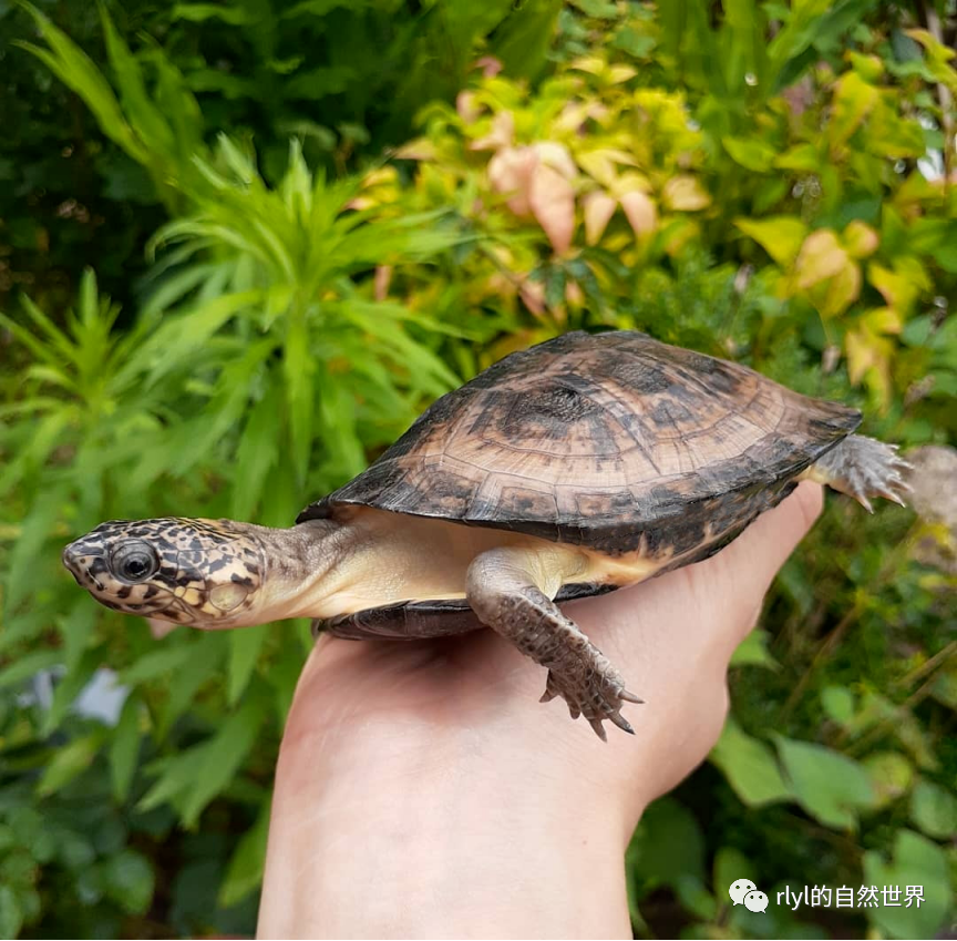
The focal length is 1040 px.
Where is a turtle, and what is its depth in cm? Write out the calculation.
Position in the image: (508, 510)
Edges: (103, 603), (894, 450)
Size in the image = √((894 - 103)² + (603 - 450)²) = 806 px
Physical size ≈ 13.8 cm
Depth = focal length · physical size / size in the image = 1040 · 13.8 / 806 = 17.8 cm
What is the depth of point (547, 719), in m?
0.189
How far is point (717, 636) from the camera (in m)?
0.213
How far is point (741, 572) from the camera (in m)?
0.220
